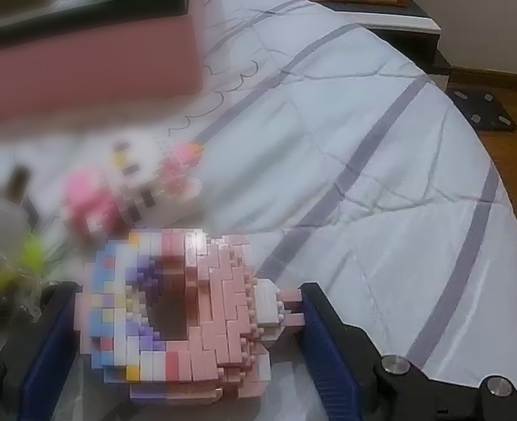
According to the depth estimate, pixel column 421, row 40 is 99.8 cm from the camera.
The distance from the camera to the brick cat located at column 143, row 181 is 12.5 cm.
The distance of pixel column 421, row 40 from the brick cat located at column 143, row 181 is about 112.7 cm.
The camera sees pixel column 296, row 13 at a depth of 26.6 cm.
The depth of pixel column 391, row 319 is 11.6 cm.
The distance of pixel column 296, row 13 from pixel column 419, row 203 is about 18.8 cm.
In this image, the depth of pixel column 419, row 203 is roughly 14.7 cm.
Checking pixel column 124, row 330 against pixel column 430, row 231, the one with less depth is pixel column 124, row 330.
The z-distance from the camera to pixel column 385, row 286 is 12.4 cm.
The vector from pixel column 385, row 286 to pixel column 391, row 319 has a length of 1.2 cm.
